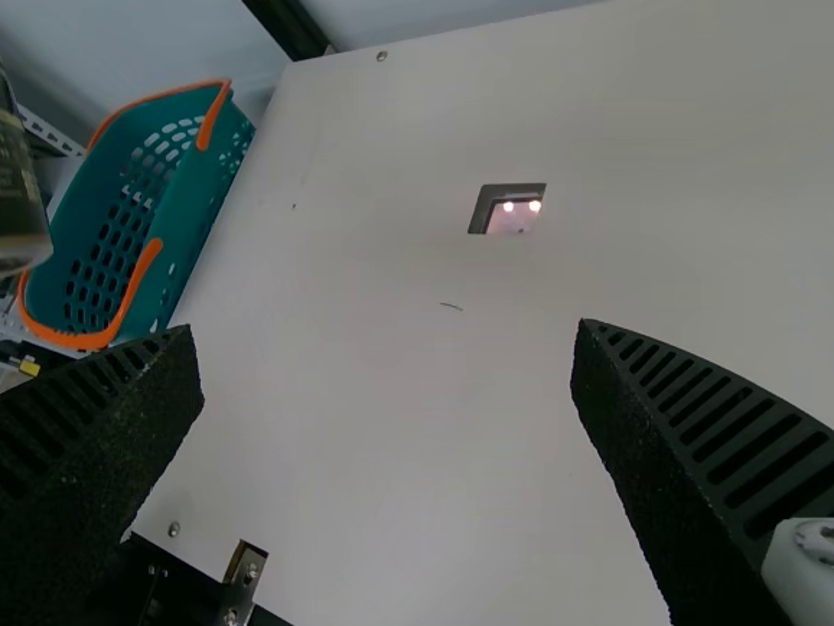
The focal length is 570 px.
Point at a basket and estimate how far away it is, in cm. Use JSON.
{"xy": [139, 208], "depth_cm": 86.8}
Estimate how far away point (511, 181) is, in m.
0.50
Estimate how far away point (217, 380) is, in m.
0.60
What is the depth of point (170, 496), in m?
0.57
